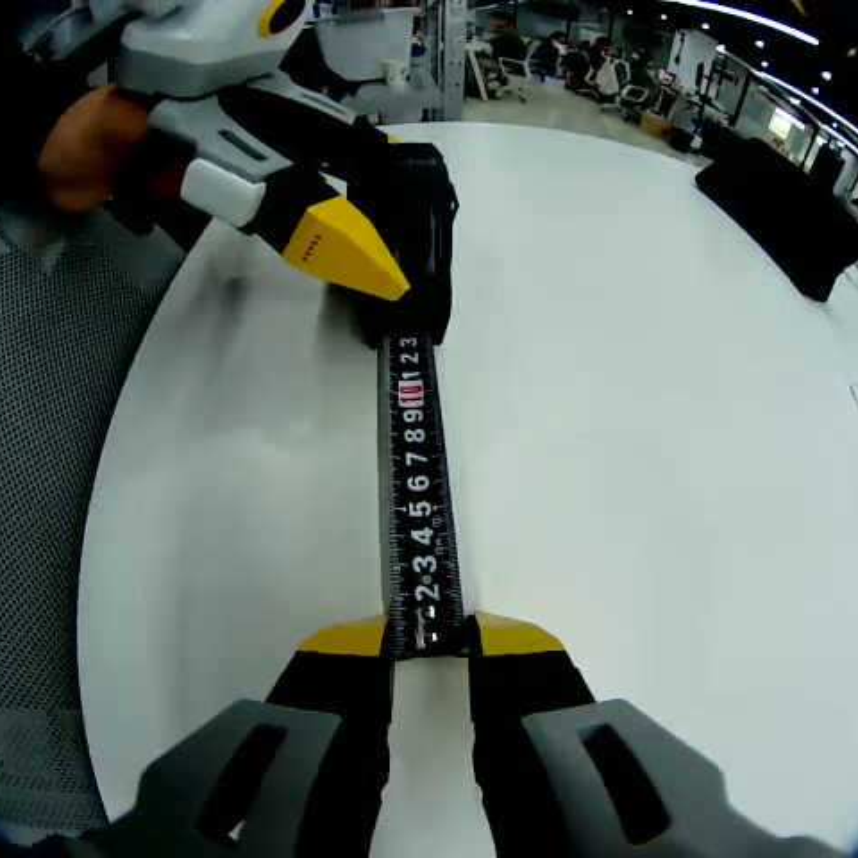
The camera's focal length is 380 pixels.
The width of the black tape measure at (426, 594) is two centimetres.
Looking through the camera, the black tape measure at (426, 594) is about twelve centimetres away.
